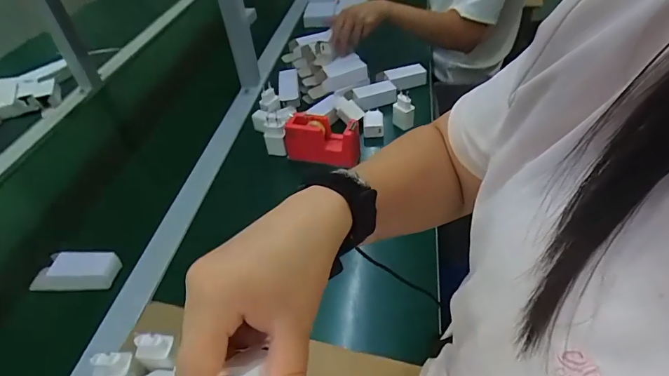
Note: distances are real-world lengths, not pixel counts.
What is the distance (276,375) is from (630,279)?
6.20 inches

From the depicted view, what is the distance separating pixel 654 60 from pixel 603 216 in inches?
2.61

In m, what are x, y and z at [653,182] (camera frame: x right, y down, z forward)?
(0.123, -0.002, 0.153)

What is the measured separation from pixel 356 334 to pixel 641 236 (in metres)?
0.42

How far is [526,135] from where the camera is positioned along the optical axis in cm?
21.7

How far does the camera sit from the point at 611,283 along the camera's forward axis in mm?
161

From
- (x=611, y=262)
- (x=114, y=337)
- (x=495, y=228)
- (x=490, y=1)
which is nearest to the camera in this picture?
(x=611, y=262)

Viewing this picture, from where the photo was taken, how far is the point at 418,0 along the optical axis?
3.985 feet

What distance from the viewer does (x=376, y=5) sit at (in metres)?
0.91

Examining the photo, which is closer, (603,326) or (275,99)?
(603,326)

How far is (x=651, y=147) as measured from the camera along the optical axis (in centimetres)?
15.6

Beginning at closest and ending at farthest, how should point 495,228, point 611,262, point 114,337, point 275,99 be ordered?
point 611,262 → point 495,228 → point 114,337 → point 275,99

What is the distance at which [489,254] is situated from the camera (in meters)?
0.22

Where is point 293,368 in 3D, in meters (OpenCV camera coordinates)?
(-0.020, 0.088, 0.194)

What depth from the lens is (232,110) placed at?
0.92 m

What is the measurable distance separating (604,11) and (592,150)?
0.07 meters

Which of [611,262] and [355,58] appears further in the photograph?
[355,58]

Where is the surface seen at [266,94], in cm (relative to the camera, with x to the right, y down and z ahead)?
(-14.2, -19.7, 83.8)

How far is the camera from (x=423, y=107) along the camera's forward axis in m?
0.93

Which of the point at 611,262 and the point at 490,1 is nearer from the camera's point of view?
the point at 611,262

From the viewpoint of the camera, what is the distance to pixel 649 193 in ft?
0.51

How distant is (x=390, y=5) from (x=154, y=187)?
68.4cm

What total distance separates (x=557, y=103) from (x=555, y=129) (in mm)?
13
